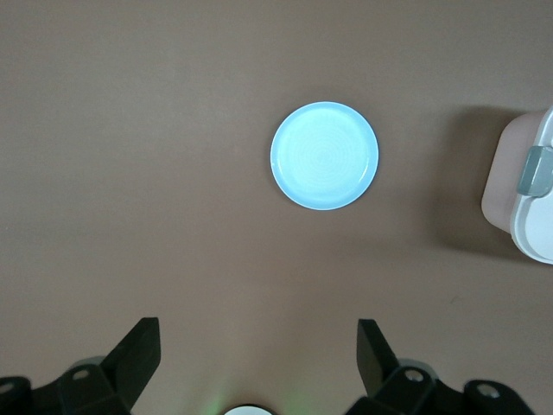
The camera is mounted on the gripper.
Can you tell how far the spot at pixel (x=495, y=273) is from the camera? About 62.1 centimeters from the camera.
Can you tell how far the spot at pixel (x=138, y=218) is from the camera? About 64.2 centimeters from the camera.
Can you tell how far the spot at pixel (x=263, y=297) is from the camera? About 65.8 centimeters from the camera.
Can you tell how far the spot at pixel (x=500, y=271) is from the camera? About 61.9 centimeters from the camera.
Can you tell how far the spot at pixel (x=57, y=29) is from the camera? About 58.4 centimeters from the camera.
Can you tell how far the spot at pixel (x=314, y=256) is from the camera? About 63.6 centimeters from the camera.
